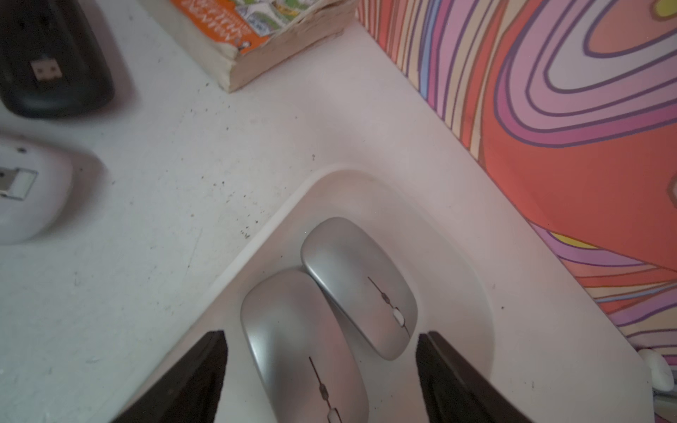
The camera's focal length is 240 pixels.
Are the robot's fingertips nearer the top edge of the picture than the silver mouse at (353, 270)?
No
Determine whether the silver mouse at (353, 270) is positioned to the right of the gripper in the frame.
Yes
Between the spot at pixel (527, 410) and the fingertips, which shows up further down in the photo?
The spot at pixel (527, 410)
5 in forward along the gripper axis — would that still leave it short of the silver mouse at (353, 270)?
No
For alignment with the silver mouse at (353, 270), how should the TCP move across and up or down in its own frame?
Right 0.7 in, then down 1.2 in
